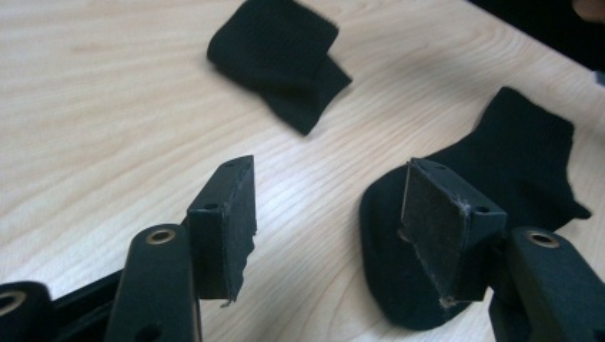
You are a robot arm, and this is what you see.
Q1. 90 centimetres — is the spot at [504, 52] closer than that to the camera?
A1. Yes

Q2. Range to the spot at [393, 297]? Measure in cm. No need to be exact.
A2. 14 centimetres

Q3. Where along the depth axis is the spot at [42, 224], counting from the camera? Measure in cm. No need to be exact.
A3. 13 centimetres

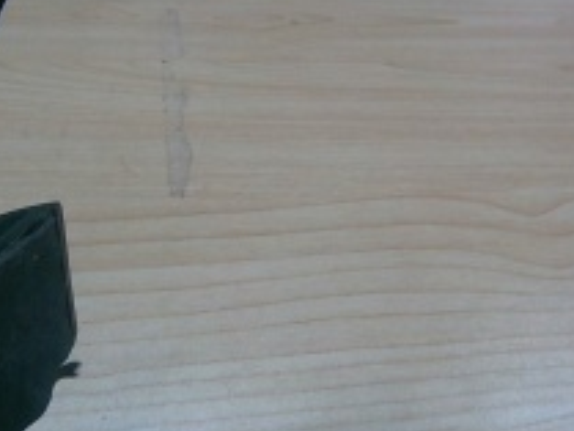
Q4. 7 centimetres — is the spot at [281, 410] closer than that to the camera?
A4. No

Q5. Range to the spot at [240, 50]? Measure in cm. No need to be exact.
A5. 28 centimetres

Q6. Where along the depth axis is the spot at [372, 72], counting from the camera? Measure in cm. No need to be exact.
A6. 27 centimetres

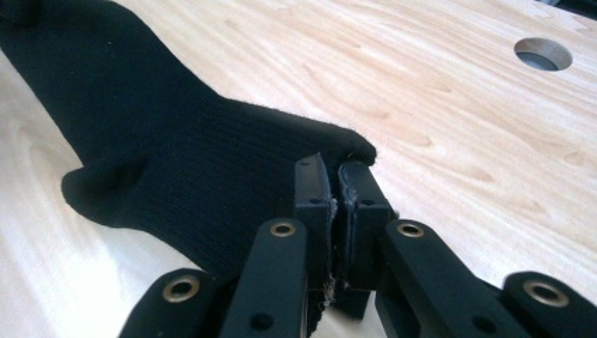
Q7. 9.9 centimetres — is the spot at [407, 211] closer than that to the camera?
A7. No

Q8. Range to the spot at [296, 59]? Measure in cm. No need to be exact.
A8. 30 centimetres

Q9. Where along the depth axis is the spot at [259, 100], counting from the camera? Measure in cm. No need to be exact.
A9. 28 centimetres

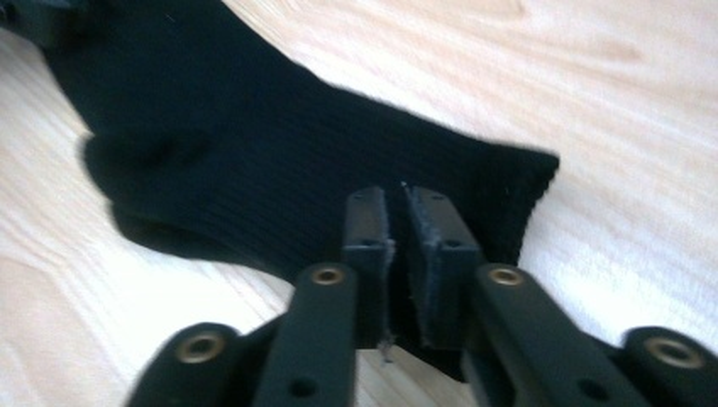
Q10. 30 centimetres — is the spot at [60, 389] closer than that to the camera?
A10. Yes

Q11. Range to the spot at [251, 170]? Measure in cm. No need to be exact.
A11. 13 centimetres

Q12. Where along the depth axis is the spot at [390, 48], counting from the camera? Measure in cm. No need to be exact.
A12. 17 centimetres

